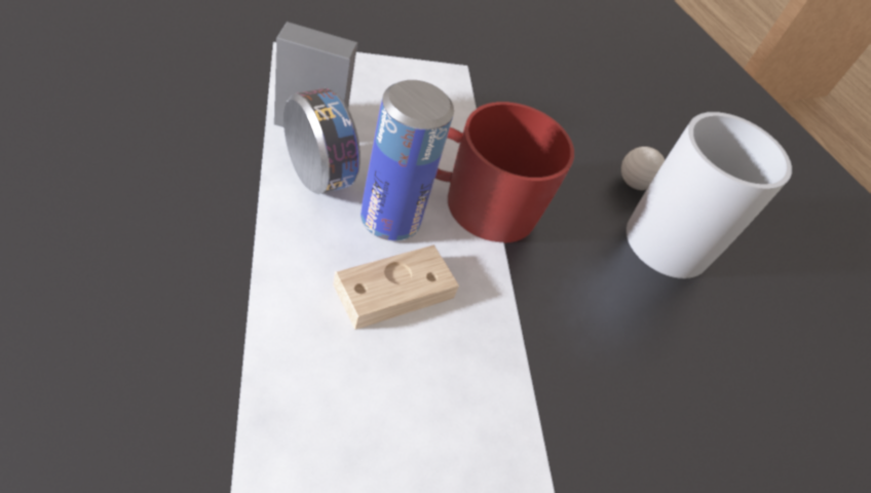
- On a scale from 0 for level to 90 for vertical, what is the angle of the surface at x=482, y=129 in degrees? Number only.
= 88
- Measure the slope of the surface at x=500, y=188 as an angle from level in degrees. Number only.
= 88
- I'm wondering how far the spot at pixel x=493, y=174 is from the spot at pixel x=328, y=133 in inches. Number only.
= 5.3
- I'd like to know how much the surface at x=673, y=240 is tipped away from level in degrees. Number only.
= 88
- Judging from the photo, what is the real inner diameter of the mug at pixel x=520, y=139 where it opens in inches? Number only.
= 3.5
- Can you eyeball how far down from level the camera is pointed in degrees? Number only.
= 49
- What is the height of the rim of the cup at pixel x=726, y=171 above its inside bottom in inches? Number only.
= 4.7
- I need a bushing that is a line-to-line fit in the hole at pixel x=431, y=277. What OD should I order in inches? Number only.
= 0.4
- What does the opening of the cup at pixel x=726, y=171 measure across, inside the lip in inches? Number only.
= 3.2
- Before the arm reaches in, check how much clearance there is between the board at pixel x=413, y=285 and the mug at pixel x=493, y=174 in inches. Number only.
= 1.9
